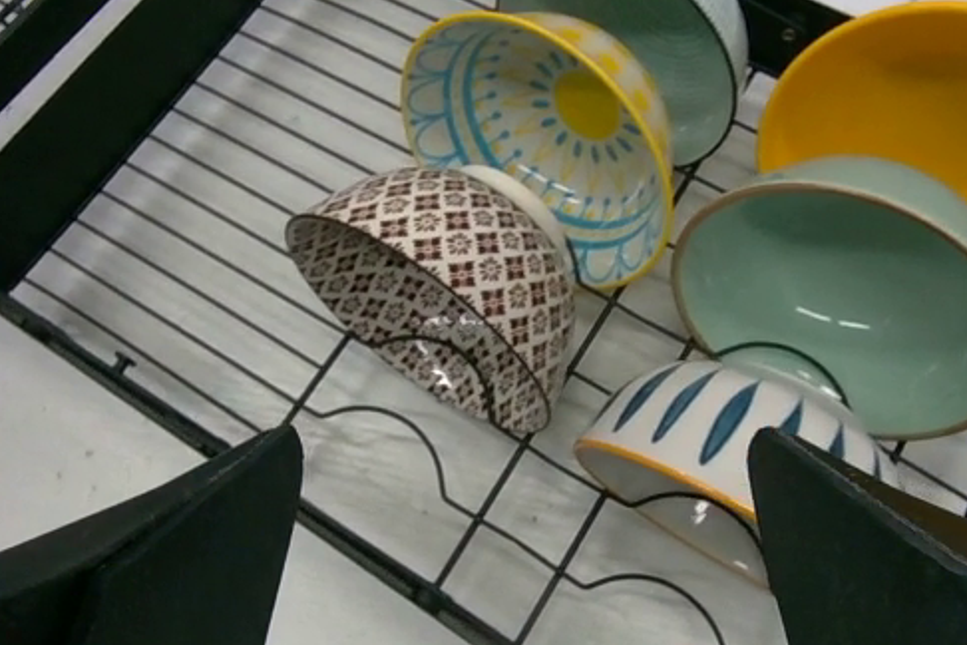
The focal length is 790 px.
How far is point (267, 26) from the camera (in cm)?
42.1
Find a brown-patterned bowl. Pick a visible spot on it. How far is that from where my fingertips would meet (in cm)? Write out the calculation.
Where the fingertips would meet: pixel (523, 447), depth ≈ 14.9 cm
Brown-patterned bowl: pixel (442, 265), depth ≈ 23.2 cm
Forward = object depth − fingertip depth = 23.2 − 14.9 = 8.3 cm
Right of the fingertips ≈ -2.5 cm
Down from the fingertips ≈ -4.4 cm
Straight-line distance = √(forward² + right² + down²) = √(8.3² + (-2.5)² + (-4.4)²) = 9.7 cm
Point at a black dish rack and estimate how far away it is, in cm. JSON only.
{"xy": [120, 229], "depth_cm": 38.4}
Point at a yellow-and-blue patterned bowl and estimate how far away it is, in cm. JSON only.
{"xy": [540, 96], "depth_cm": 33.3}
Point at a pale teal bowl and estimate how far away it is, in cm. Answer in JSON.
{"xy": [848, 261], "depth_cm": 28.9}
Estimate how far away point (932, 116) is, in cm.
29.6
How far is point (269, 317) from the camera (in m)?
0.363
